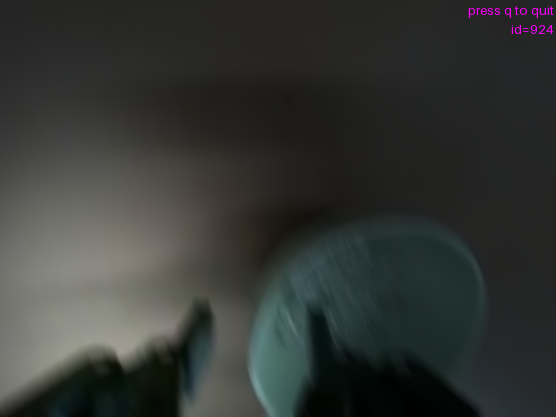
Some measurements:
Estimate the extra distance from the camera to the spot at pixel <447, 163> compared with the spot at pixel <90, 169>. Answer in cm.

4.3cm

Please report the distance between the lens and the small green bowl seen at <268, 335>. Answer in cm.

16.0cm

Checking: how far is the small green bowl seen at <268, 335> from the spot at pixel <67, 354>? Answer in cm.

11.2cm

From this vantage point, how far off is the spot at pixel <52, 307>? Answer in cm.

16.9cm

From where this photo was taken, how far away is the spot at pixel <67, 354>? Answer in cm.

17.9cm

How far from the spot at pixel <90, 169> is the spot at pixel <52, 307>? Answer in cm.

7.5cm

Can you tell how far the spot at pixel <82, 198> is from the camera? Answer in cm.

15.7cm

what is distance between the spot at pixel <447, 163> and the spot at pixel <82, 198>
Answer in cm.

19.7cm

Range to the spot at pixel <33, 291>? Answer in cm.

16.5cm

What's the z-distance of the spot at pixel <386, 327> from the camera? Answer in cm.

16.6cm

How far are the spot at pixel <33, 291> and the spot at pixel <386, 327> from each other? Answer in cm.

17.5cm

